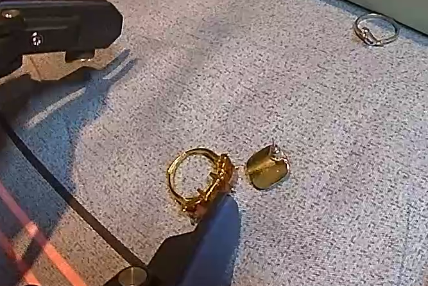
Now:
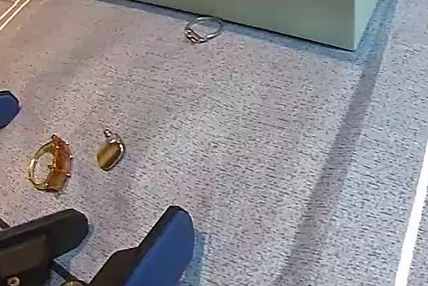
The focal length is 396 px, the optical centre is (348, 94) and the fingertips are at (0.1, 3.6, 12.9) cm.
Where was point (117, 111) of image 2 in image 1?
[273, 114]
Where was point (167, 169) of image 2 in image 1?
[346, 200]
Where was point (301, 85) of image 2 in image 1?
out of view
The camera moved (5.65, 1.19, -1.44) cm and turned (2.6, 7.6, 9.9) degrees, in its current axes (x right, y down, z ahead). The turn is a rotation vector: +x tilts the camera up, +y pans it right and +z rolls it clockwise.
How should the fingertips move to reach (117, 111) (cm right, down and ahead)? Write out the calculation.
Same point in image 1: (273, 114)
Lens distortion: too large to triangulate
Estimated depth ~ 15.0 cm
Right of the camera ~ -10.0 cm
Down from the camera ~ 0.8 cm
Offset = (right, down, depth) - fingertips = (-10.0, 0.8, 15.0) - (0.1, 3.6, 12.9) = (-10.1, -2.8, 2.1) cm
Between the fingers? no
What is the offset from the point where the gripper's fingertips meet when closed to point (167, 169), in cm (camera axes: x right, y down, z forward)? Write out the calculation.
Same point in image 1: (346, 200)
Lens distortion: too large to triangulate
Estimated depth ~ 13.4 cm
Right of the camera ~ -6.7 cm
Down from the camera ~ 2.8 cm
Offset = (right, down, depth) - fingertips = (-6.7, 2.8, 13.4) - (0.1, 3.6, 12.9) = (-6.8, -0.8, 0.5) cm
Between the fingers? no
